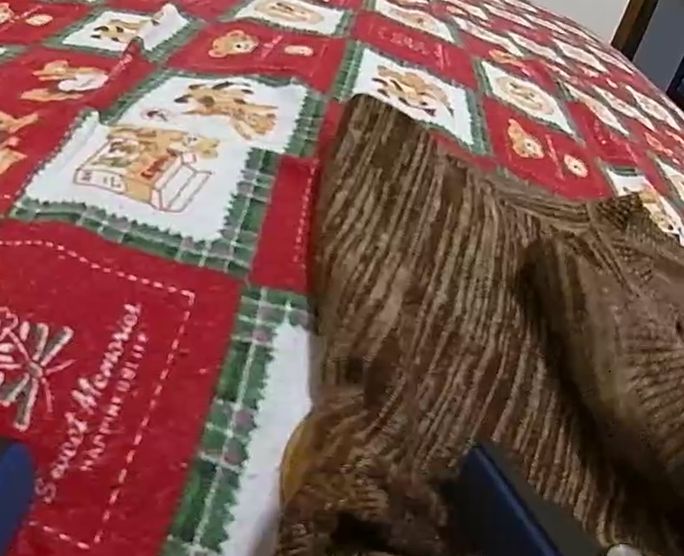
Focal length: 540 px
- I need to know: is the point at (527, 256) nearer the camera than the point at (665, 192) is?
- yep
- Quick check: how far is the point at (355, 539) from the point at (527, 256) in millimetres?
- about 123 millimetres
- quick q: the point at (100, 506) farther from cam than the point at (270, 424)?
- nope
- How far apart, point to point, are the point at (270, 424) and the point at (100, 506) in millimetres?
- about 44 millimetres
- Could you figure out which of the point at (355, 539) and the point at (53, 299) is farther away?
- the point at (53, 299)
